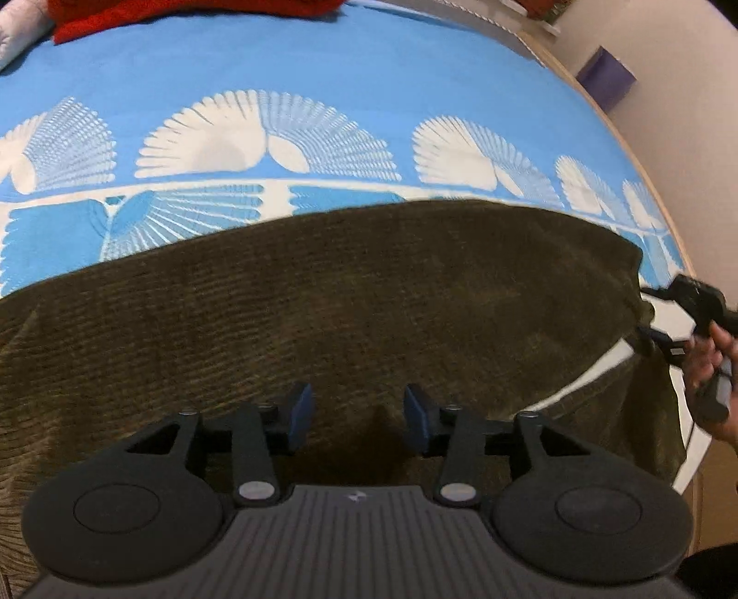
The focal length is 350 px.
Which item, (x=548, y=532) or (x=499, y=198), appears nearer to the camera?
(x=548, y=532)

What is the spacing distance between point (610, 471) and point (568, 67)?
5.038 ft

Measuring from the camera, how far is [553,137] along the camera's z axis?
1.808 ft

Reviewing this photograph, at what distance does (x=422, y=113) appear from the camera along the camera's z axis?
0.417m

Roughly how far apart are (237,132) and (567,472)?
1.206 ft

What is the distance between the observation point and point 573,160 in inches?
21.31

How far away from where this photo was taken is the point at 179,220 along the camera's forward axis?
24.9 centimetres

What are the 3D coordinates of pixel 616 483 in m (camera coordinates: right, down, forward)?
(0.056, 0.038, 0.052)

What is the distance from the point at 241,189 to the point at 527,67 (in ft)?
3.122

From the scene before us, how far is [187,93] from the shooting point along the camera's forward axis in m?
0.306

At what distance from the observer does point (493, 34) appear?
0.781 metres

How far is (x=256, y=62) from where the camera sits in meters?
0.363

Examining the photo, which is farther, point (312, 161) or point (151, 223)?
point (312, 161)

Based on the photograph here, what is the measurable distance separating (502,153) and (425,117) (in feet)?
0.419

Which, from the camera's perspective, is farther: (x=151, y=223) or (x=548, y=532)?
(x=151, y=223)

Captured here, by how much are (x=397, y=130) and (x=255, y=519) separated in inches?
16.56

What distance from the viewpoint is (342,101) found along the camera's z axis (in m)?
0.373

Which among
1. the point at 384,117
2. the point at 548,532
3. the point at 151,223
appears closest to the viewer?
the point at 548,532

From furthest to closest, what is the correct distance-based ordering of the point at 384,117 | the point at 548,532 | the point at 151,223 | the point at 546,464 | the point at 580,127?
the point at 580,127, the point at 384,117, the point at 151,223, the point at 546,464, the point at 548,532

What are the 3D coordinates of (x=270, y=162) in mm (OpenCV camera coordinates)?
(-85, -139, 300)

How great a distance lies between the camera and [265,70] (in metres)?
0.359

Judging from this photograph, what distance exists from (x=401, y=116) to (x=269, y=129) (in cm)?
18.0

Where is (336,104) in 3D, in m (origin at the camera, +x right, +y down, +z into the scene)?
(-0.029, -0.249, 0.366)
